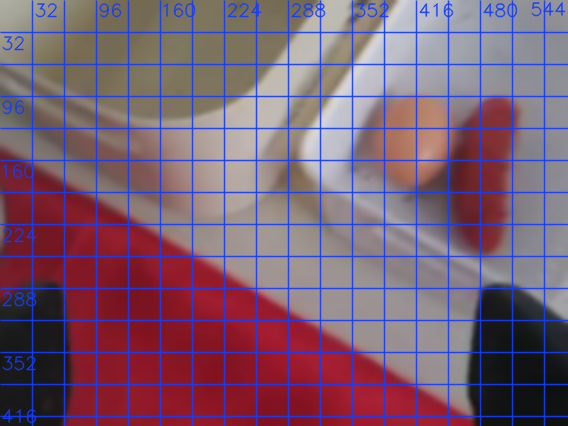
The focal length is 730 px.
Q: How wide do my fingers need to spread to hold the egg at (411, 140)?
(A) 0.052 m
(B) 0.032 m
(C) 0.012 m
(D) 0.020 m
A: (A) 0.052 m
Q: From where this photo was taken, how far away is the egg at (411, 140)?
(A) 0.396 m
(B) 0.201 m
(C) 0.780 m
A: (A) 0.396 m
